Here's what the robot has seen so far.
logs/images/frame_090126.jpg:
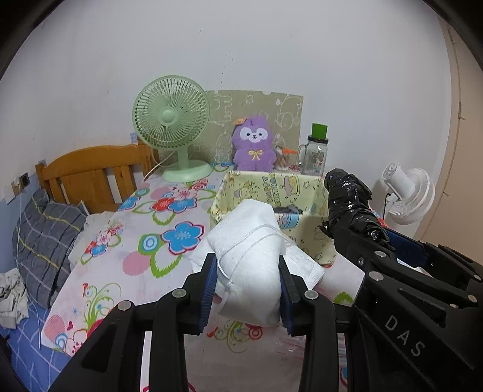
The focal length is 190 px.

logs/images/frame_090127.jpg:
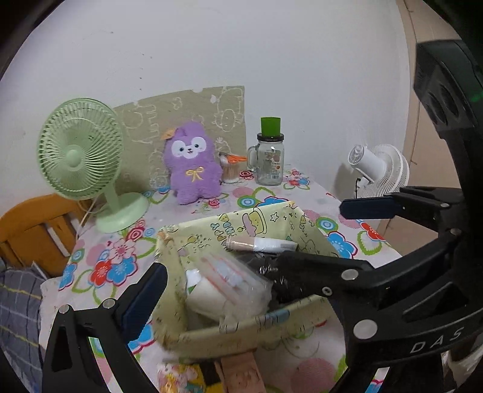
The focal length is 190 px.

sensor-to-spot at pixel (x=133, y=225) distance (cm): 39.6
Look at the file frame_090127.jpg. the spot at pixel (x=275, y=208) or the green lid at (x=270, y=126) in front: spot at pixel (x=275, y=208)
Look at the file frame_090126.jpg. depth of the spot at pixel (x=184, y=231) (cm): 35.8
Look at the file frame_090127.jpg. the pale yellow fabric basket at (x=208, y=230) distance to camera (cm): 24.6
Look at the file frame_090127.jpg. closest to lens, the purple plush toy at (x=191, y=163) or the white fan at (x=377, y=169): purple plush toy
